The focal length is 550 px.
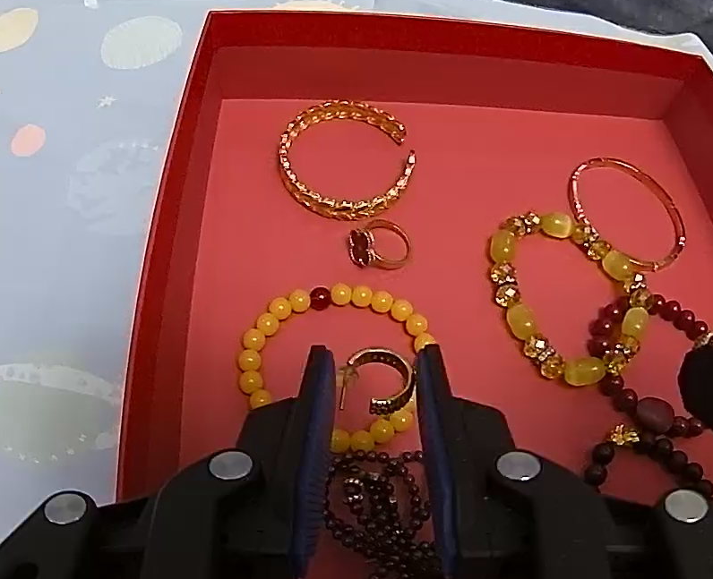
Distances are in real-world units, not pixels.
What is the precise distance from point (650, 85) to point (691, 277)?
102 millimetres

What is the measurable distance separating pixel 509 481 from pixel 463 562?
0.048ft

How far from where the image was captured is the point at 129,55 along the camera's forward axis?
25.5 centimetres

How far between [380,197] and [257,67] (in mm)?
82

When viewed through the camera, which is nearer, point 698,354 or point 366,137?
point 698,354

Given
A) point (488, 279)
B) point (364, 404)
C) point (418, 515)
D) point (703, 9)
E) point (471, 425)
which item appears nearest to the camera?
point (471, 425)

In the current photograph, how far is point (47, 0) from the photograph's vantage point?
0.919ft

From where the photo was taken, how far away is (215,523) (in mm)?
68

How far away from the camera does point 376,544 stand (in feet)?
0.50

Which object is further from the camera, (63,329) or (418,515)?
(63,329)

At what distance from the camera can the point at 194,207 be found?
194 millimetres

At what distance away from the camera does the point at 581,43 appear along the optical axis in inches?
8.61

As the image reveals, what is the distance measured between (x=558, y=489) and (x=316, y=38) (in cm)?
19.9

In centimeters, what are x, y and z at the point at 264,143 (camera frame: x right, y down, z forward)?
(-4.0, -6.2, 22.8)

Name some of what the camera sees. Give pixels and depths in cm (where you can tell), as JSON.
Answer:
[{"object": "yellow bead bracelet", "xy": [274, 326]}, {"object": "gold ring", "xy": [377, 247]}, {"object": "thin gold bangle", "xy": [628, 214]}, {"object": "red tray", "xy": [158, 263], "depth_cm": 15.0}, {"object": "small gold hoop earring", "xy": [386, 384]}, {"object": "gold cuff", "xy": [346, 169], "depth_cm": 22.5}]

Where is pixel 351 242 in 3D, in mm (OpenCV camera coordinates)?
(-2, -17, 203)

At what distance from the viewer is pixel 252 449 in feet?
0.29

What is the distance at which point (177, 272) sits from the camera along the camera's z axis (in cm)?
17.4
